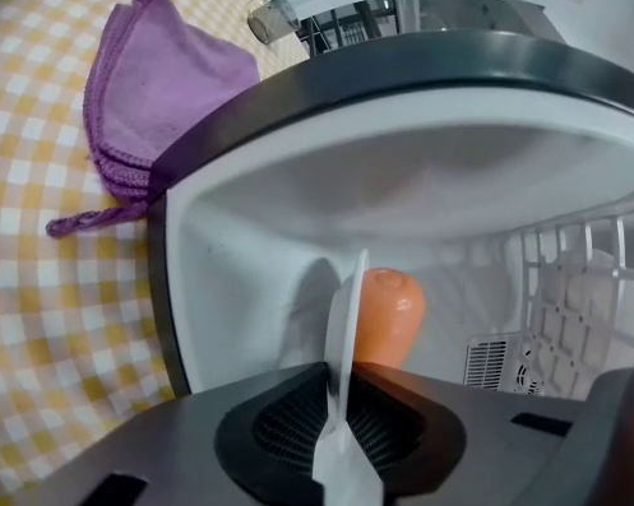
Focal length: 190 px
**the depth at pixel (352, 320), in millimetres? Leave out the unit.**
92

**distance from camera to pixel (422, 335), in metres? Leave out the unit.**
0.192

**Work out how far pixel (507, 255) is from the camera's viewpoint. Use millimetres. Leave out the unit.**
155

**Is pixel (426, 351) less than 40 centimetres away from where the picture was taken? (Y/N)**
Y

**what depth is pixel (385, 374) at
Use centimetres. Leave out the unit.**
7.9

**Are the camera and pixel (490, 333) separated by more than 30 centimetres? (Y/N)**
N

